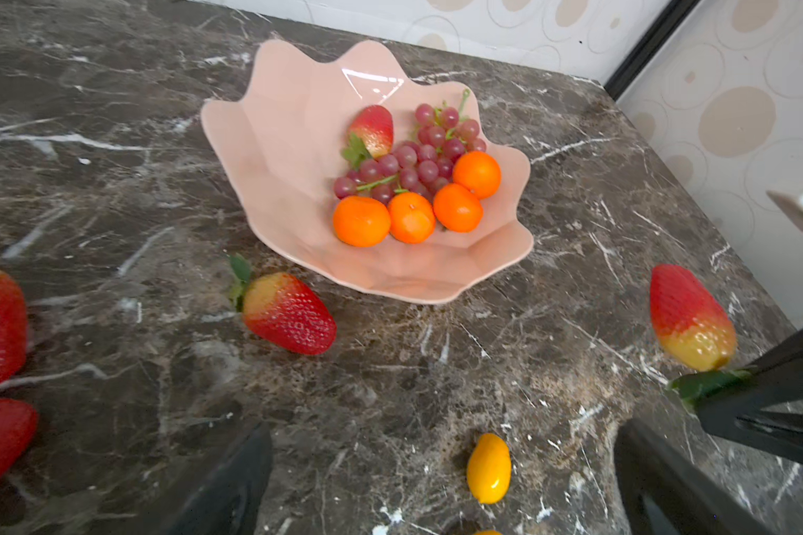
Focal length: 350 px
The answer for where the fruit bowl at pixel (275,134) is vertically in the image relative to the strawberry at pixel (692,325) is up.
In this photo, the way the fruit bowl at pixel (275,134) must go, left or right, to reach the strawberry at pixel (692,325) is right.
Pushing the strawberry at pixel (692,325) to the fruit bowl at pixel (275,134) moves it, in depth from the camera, farther
